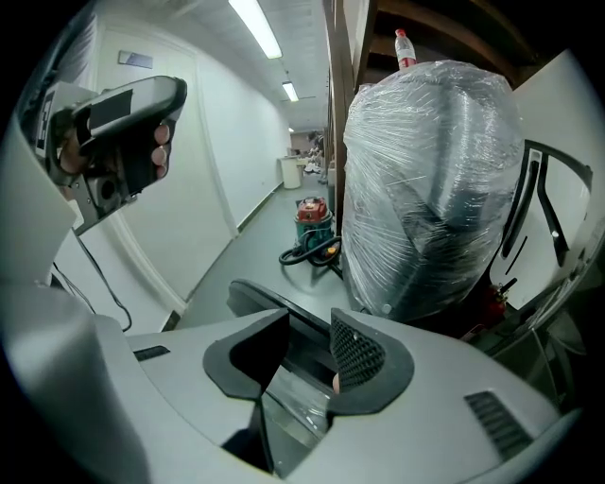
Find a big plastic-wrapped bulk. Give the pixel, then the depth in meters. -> (426,180), 0.25m
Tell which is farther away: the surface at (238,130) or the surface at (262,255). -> the surface at (238,130)
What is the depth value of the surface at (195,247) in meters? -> ~1.02m
